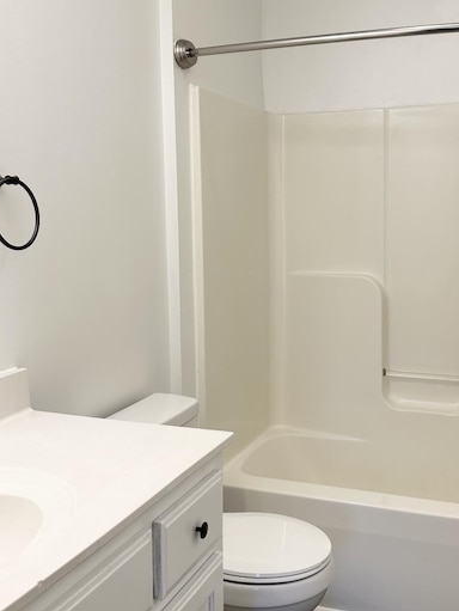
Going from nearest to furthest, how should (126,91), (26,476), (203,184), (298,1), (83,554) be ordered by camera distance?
1. (83,554)
2. (26,476)
3. (126,91)
4. (203,184)
5. (298,1)

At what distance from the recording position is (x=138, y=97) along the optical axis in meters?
2.22

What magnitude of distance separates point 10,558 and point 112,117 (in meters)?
1.29

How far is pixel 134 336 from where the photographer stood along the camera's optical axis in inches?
88.7

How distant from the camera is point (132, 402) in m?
2.25

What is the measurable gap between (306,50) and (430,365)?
4.63 feet

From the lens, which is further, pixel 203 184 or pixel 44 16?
pixel 203 184

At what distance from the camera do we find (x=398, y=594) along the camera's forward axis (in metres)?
2.41

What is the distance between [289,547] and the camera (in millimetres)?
2018

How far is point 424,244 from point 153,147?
124 cm

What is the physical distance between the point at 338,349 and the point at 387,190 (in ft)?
2.30

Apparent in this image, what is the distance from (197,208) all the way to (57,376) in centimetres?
87

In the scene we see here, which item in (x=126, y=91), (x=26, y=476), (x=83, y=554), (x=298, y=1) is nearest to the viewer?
(x=83, y=554)

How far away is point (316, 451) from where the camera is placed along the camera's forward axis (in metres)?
3.17

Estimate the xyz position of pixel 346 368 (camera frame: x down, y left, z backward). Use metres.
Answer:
(0.27, -0.50, -3.13)

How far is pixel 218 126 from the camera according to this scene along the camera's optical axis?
2641 mm

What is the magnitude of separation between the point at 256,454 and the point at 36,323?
1413 millimetres

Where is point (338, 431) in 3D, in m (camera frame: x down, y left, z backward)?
(0.54, -0.47, -3.17)

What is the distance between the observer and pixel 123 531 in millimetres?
1168

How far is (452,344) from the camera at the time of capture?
2.96 m

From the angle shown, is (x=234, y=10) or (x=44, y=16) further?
(x=234, y=10)

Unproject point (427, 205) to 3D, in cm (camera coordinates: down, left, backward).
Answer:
(-41, -80, -294)

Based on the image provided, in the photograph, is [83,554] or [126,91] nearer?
[83,554]
